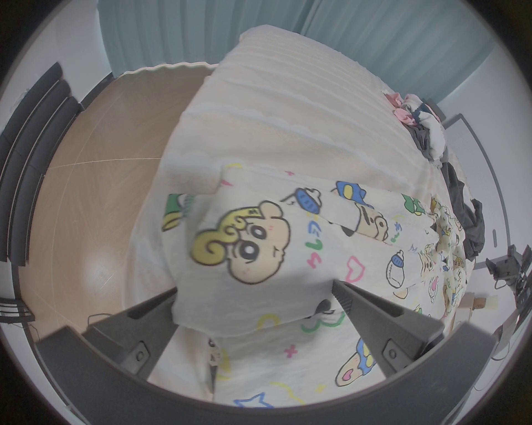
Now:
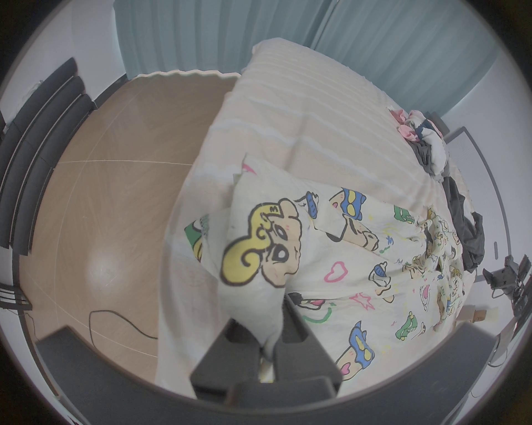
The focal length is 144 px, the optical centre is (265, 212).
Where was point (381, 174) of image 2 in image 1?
[381, 158]
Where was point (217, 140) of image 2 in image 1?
[190, 126]
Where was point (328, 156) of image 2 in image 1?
[320, 138]
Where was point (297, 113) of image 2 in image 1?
[284, 92]
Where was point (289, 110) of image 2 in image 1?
[274, 90]
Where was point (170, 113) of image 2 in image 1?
[156, 108]
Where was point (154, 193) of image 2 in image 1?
[142, 191]
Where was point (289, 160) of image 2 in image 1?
[273, 143]
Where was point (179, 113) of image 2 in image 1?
[166, 107]
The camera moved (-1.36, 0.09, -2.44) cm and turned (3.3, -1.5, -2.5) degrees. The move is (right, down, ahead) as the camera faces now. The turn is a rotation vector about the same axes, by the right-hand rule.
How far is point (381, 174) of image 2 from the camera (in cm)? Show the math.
Same point in image 1: (381, 158)
Lens distortion: too large to triangulate
Depth ~ 20.1 cm
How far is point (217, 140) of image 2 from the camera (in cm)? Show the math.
Same point in image 1: (190, 126)
Lens distortion: too large to triangulate
Depth ~ 15.5 cm
